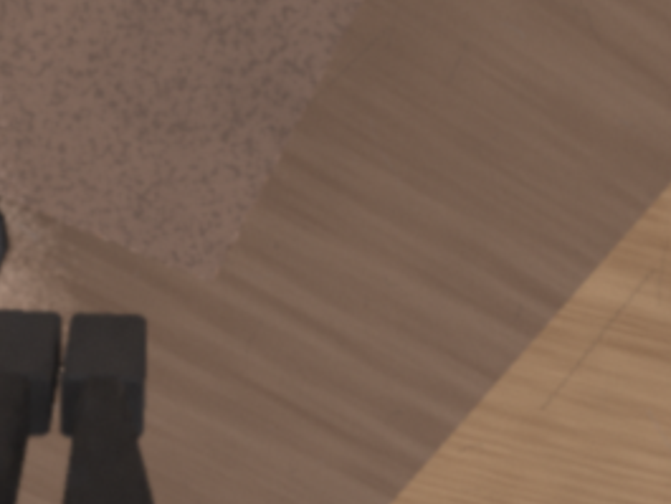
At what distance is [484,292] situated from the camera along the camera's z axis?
0.886 ft

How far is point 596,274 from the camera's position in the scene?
27.3 centimetres

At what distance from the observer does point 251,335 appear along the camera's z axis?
26.6 centimetres

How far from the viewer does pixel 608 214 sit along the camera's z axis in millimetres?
265

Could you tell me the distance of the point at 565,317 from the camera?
27.7 centimetres

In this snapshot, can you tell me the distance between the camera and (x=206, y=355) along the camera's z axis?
0.877 feet

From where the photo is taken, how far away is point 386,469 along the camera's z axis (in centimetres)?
29.1

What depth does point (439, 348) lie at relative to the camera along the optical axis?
27.6 centimetres
